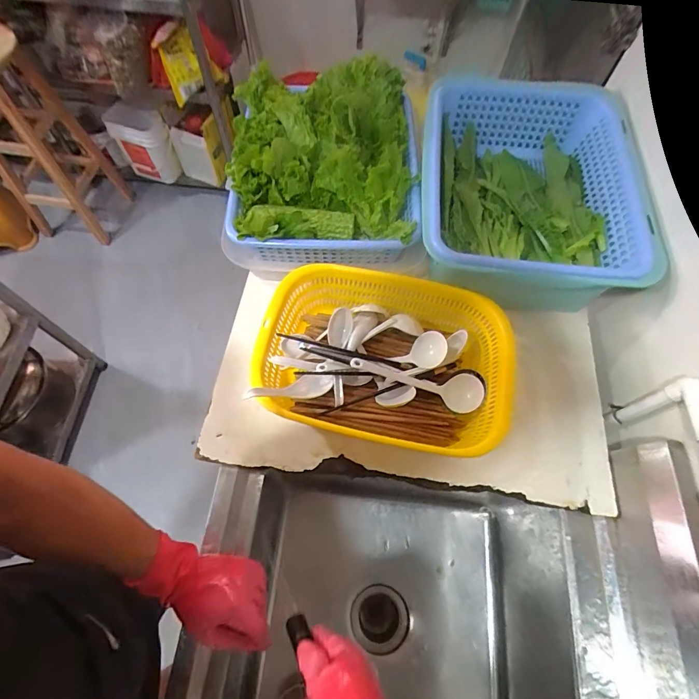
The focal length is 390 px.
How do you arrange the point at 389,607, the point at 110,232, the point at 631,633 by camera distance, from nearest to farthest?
the point at 631,633
the point at 389,607
the point at 110,232

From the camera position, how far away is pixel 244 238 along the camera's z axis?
617mm

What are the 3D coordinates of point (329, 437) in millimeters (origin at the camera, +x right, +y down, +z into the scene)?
(-32, 136, 600)

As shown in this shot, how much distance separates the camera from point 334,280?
0.641 m

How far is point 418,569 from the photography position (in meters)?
0.792

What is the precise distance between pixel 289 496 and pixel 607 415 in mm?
599

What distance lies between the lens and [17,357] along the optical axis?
1115 mm

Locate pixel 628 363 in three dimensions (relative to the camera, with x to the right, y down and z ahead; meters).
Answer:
(0.463, 0.023, 0.644)

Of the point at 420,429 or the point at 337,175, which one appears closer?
the point at 420,429

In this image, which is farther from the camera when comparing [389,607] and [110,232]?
[110,232]

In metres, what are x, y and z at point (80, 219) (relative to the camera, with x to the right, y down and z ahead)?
(-1.155, -0.559, 1.668)

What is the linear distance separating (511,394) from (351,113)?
0.541 metres

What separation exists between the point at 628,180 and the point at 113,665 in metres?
0.964

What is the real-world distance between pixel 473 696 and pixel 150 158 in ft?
6.831

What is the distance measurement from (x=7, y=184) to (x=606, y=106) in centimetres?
210.9

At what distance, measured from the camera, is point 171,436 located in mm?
1313

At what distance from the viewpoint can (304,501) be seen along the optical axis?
79.4 cm

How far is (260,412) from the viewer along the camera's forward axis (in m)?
0.611

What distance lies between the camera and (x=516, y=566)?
686 mm

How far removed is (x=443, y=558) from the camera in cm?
79.4

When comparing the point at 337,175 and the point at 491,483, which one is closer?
the point at 491,483

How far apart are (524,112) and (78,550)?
3.136 feet

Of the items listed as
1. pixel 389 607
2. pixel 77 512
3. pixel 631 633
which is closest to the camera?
pixel 77 512
